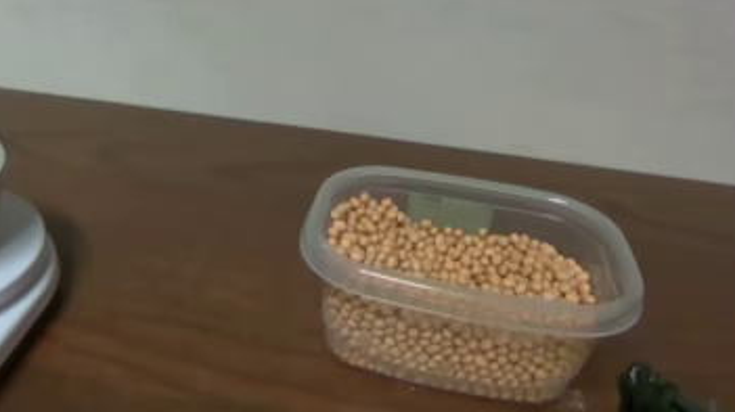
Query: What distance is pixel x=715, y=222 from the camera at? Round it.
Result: 0.57 m.
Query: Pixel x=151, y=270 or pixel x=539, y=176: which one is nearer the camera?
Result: Pixel x=151, y=270.
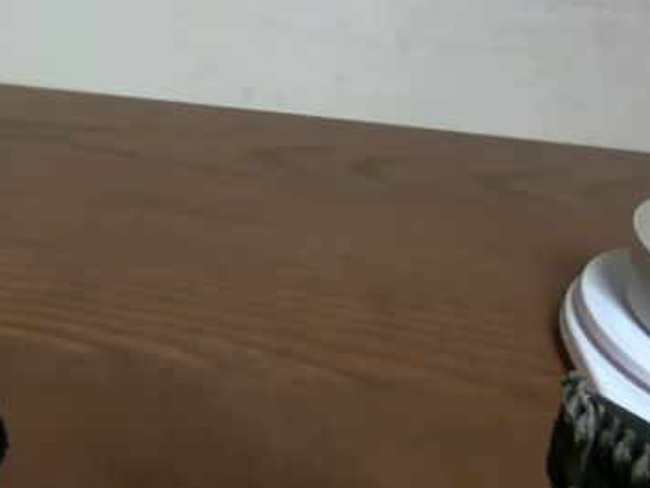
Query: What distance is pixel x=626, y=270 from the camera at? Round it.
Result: 0.37 m.
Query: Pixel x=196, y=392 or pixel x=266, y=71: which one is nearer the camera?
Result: Pixel x=196, y=392.
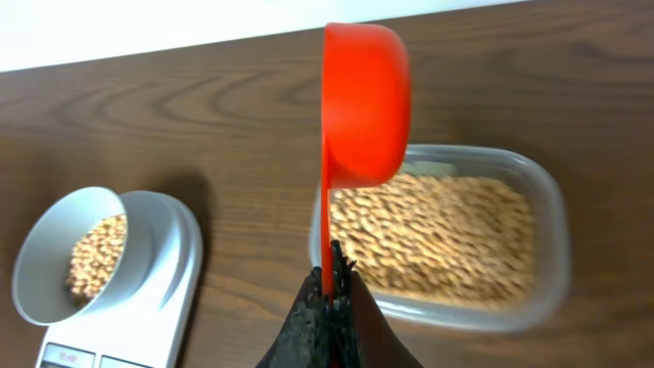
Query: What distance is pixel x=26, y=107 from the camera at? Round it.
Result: 0.55 m.
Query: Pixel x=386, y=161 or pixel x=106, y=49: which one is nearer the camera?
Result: Pixel x=386, y=161.
